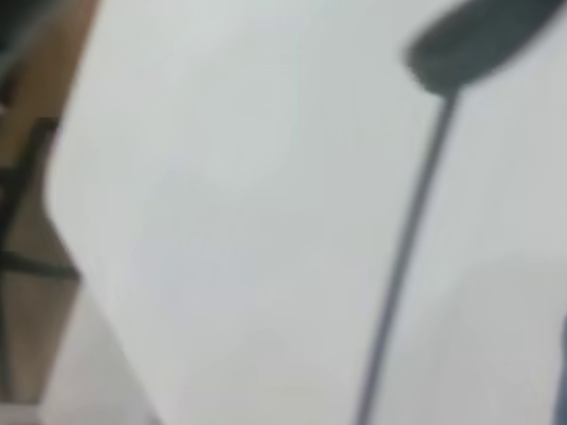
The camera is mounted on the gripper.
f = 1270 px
Less than 2000 mm between the lens and point (42, 233)? Write 1 for yes and 0 for no. 0
quick q: point (197, 197) under 330 mm from the cam? Write 1 for yes and 0 for no. 0
Taking depth into account, what's the distance between point (325, 97) and point (287, 285), in mm? Leave out the unit. 93
I'd like the distance from the camera to point (287, 285). In mm, please. Leave out the unit. 620
Is it the case that point (224, 371) is closer to the camera than point (490, 126)? Write 1 for yes and 0 for no. 0
